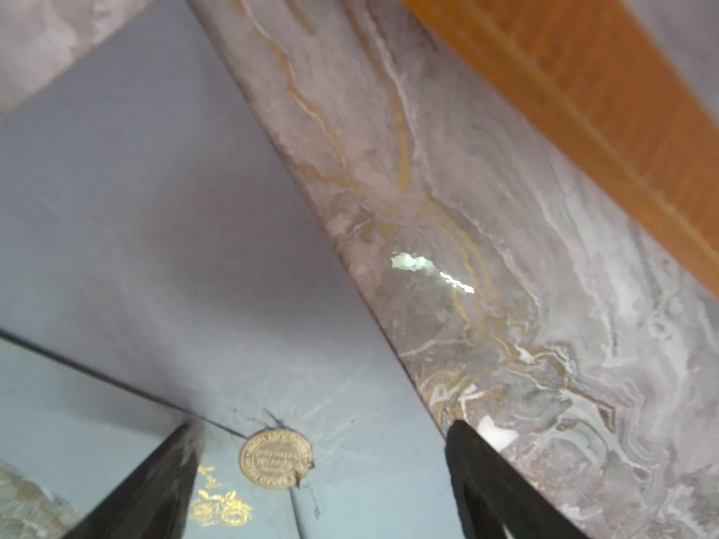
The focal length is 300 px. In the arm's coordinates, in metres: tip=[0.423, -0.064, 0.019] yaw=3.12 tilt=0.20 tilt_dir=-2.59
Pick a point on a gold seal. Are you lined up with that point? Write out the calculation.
Gold seal: pixel (276, 459)
Spot straight below the gripper: (319, 416)
Error right in the picture ≈ -0.016 m
Error up in the picture ≈ -0.015 m
Picture right, in the arm's axes = (cos(yaw), sin(yaw)) = (cos(3.12), sin(3.12)) = (-1.000, 0.022)
Picture up, in the arm's axes = (-sin(yaw), cos(yaw)) = (-0.022, -1.000)
Move = error right × picture right + error up × picture up = -0.016 × (-1.000, 0.022) + (-0.015) × (-0.022, -1.000) = (0.016, 0.015) m
Goal = tip + move = (0.423, -0.064) + (0.016, 0.015) = (0.439, -0.049) m
Distance to move = √(0.016² + 0.015²) = 0.022 m
Lined up (within 0.02 m)? 0.022 ≥ 0.02, so no
